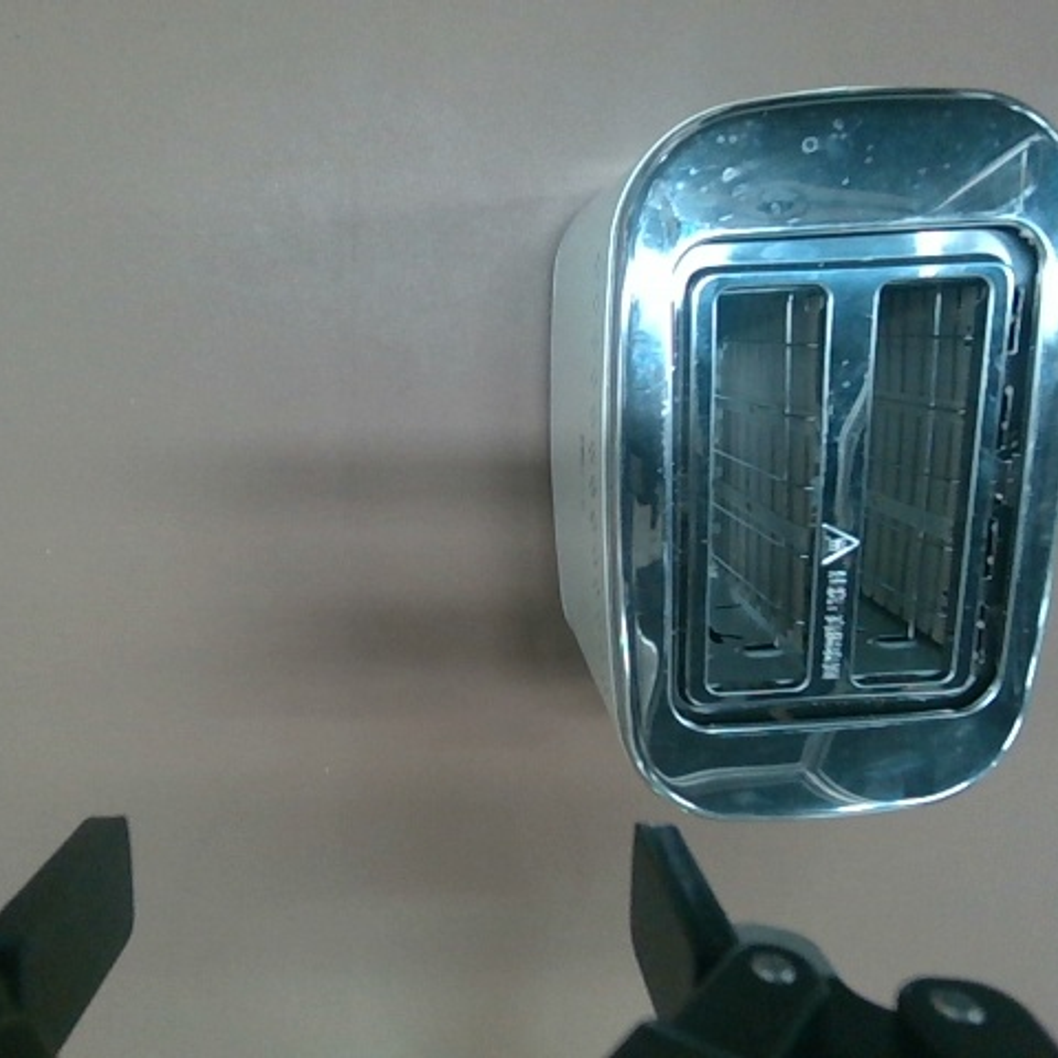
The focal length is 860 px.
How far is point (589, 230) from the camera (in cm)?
32.9
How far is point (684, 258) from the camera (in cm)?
26.8
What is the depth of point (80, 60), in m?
0.420
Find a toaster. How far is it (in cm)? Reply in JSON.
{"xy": [836, 188], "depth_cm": 26.2}
